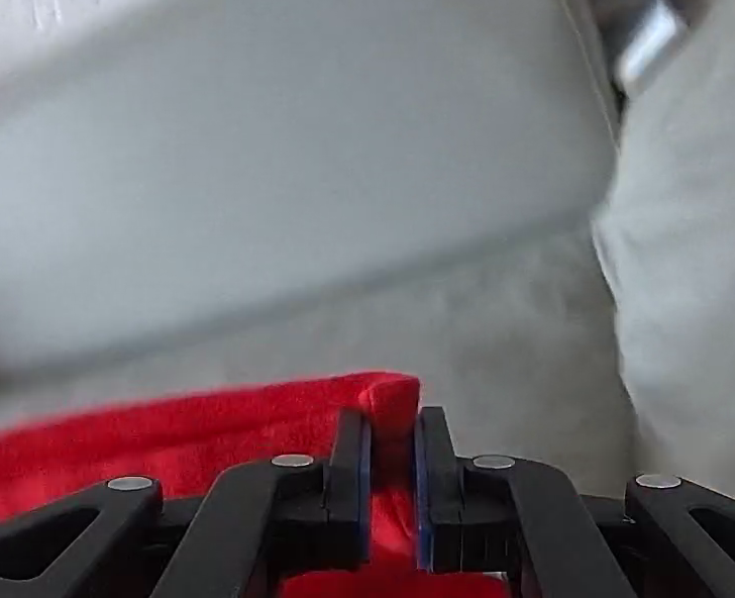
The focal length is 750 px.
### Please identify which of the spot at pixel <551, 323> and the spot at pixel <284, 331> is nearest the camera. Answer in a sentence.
I'd say the spot at pixel <551, 323>.

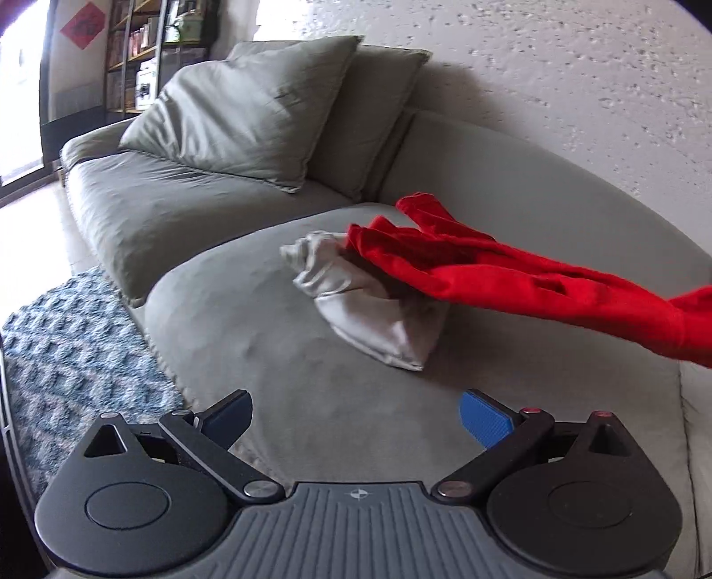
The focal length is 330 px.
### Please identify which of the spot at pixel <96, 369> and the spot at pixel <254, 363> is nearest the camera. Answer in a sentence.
I'd say the spot at pixel <254, 363>.

